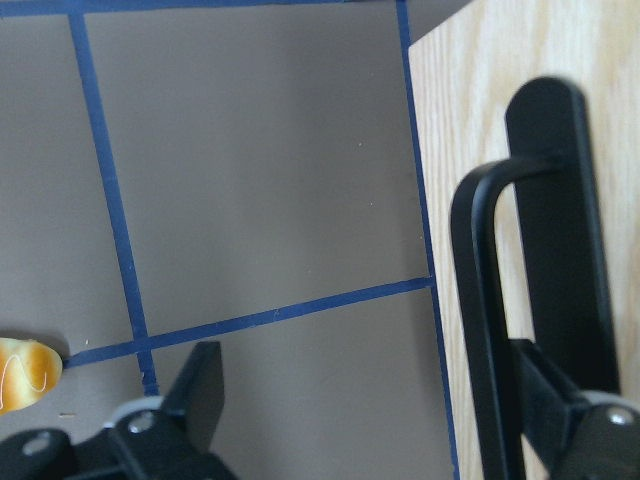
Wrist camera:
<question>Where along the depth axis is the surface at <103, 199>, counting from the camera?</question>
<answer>About 12.9 inches.</answer>
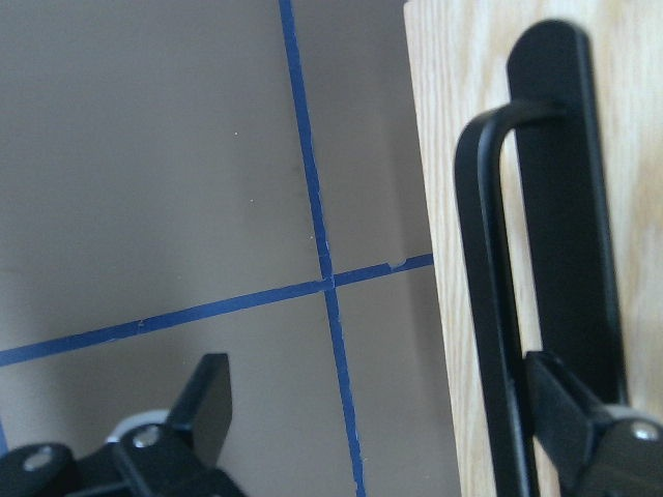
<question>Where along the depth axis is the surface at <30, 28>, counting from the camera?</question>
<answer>About 11.8 inches.</answer>
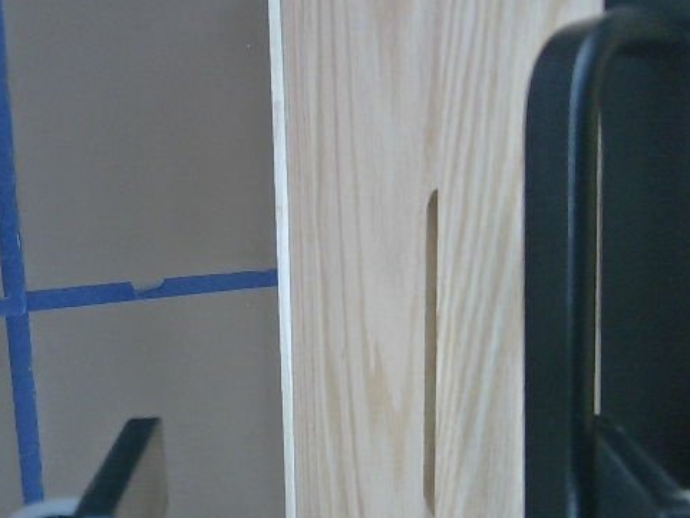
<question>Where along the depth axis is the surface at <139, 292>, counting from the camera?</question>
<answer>About 13.2 inches.</answer>
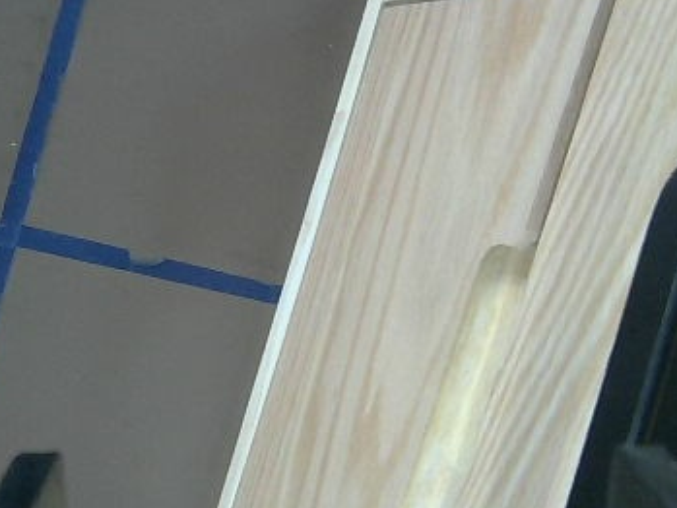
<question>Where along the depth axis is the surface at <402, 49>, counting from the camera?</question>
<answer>About 15.6 inches.</answer>
